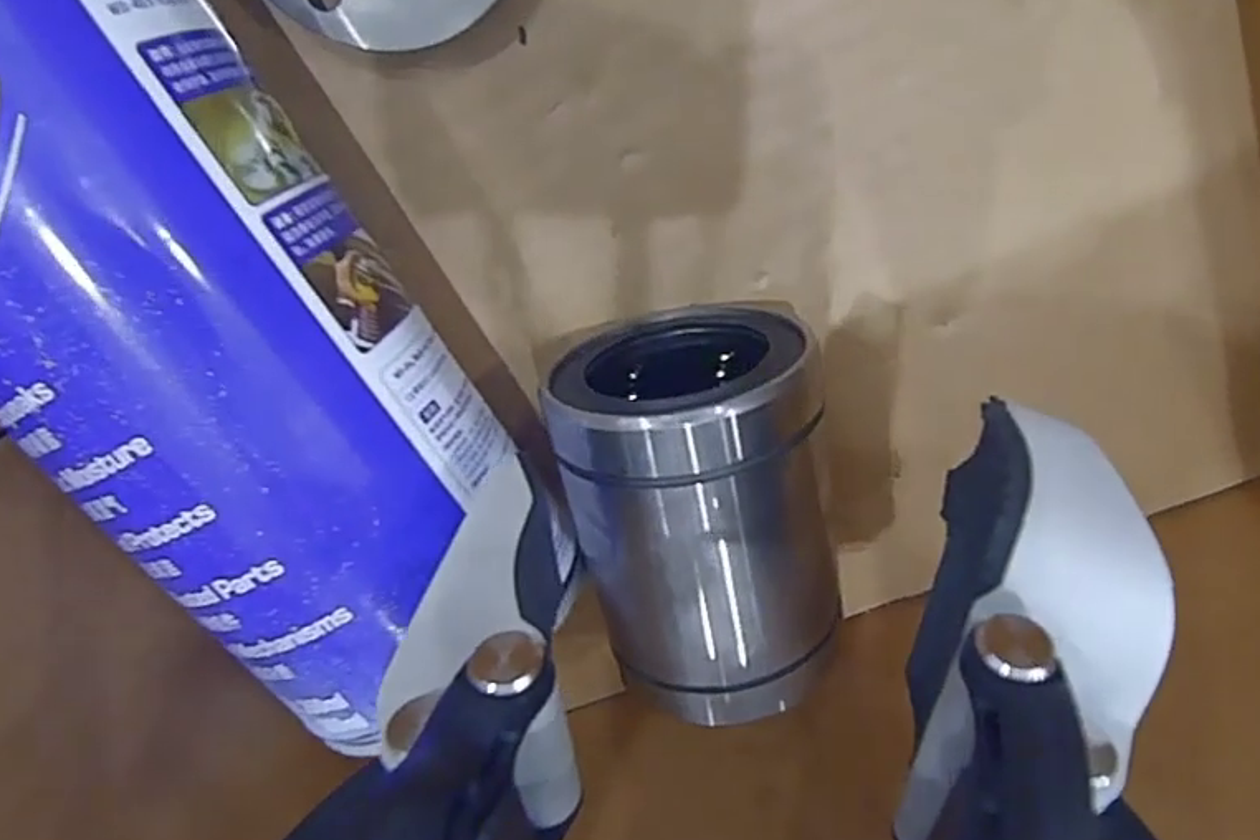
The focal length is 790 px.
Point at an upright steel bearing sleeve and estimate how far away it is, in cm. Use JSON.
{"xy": [703, 546], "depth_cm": 14.0}
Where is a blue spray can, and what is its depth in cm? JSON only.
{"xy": [71, 285], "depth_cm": 10.3}
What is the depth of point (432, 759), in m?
0.08
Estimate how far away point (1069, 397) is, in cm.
17.7
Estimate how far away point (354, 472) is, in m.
0.13
